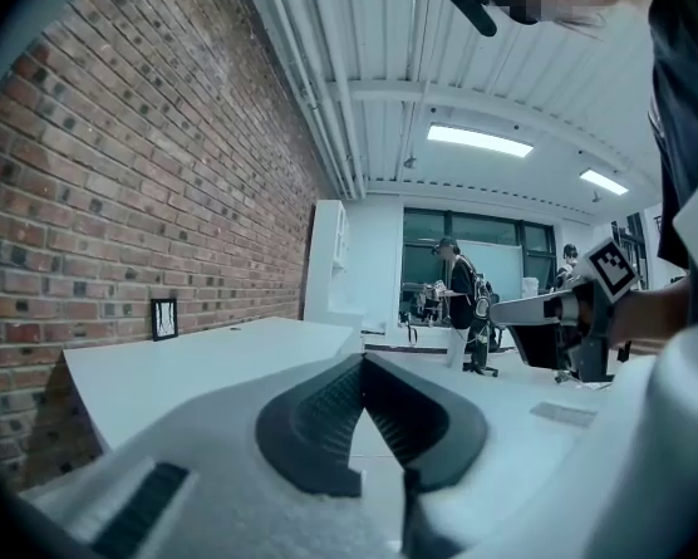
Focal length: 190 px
Question: Between pixel column 519, row 362 and pixel column 210, row 251, which is further from where the shot was taken?
Answer: pixel column 519, row 362

Question: Between pixel column 275, row 292 and pixel column 369, row 259, which is further from where the shot was taken?
Answer: pixel column 369, row 259

Question: Between pixel column 365, row 271 and pixel column 289, row 323, which is further from where the shot was taken?
Answer: pixel column 365, row 271

Question: What's the distance to pixel column 519, row 253 from the camera position (meters)? Roughly is fine.
Answer: 3.0

Question: Based on this photo, what's the distance between pixel column 275, row 292 and pixel column 369, row 259 (meters)? Roughly is fine.
Answer: 1.9

Question: How far from pixel column 519, row 362 is pixel column 289, row 323 (meters)? Roughly is fine.
Answer: 3.3

Question: Can you estimate how far pixel column 519, row 253 is from pixel column 210, row 251 (meters)? Roughly is fine.
Answer: 4.7

